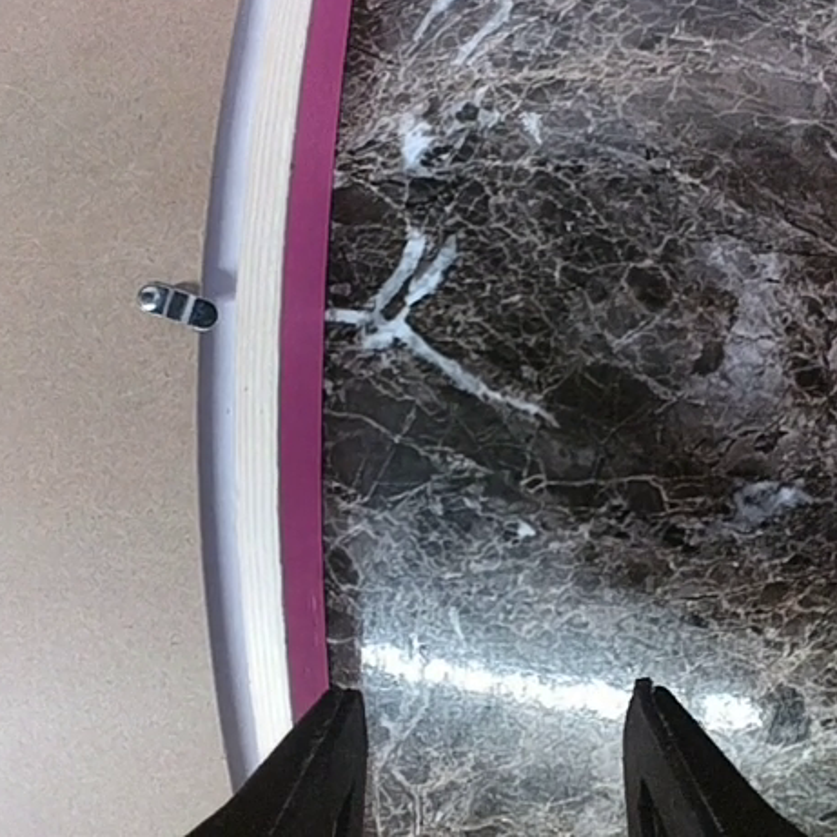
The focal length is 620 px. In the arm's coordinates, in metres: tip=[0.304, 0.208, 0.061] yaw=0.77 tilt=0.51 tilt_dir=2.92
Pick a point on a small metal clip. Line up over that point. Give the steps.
Small metal clip: pixel (160, 300)
Spot straight below the gripper: (558, 615)
Error right in the image ≈ -0.091 m
Error up in the image ≈ 0.077 m
Image right, in the arm's axes = (cos(yaw), sin(yaw)) = (cos(0.77), sin(0.77)) = (0.718, 0.696)
Image up, in the arm's axes = (-sin(yaw), cos(yaw)) = (-0.696, 0.718)
Move = error right × image right + error up × image up = -0.091 × (0.718, 0.696) + 0.077 × (-0.696, 0.718) = (-0.119, -0.008) m
Goal = tip + move = (0.304, 0.208) + (-0.119, -0.008) = (0.185, 0.200) m
Distance to move = √((-0.119)² + (-0.008)²) = 0.119 m
Lined up already (within 0.02 m)? 0.119 ≥ 0.02, so no
